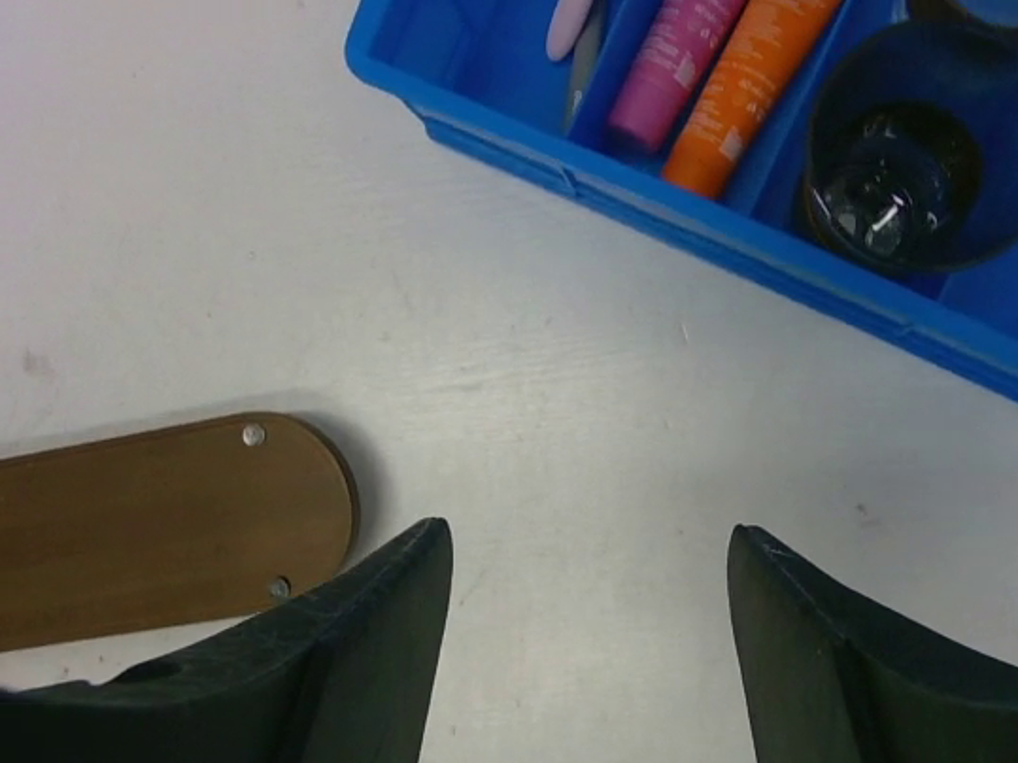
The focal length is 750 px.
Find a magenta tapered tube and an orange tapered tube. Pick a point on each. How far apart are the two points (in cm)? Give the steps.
Magenta tapered tube: pixel (678, 65), depth ~ 32.9 cm
Orange tapered tube: pixel (752, 70), depth ~ 32.7 cm
Gap across the image ~ 3.3 cm
Depth gap = 32.9 - 32.7 = 0.2 cm
Distance = sqrt(gap across the image**2 + depth gap**2) = sqrt(3.3**2 + 0.2**2) = 3.3 cm
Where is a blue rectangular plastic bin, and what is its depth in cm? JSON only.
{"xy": [756, 238], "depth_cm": 27.6}
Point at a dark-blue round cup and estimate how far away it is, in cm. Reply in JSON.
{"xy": [926, 144], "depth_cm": 29.8}
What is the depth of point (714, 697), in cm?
37.2
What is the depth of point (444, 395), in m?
0.381
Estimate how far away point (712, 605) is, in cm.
37.0
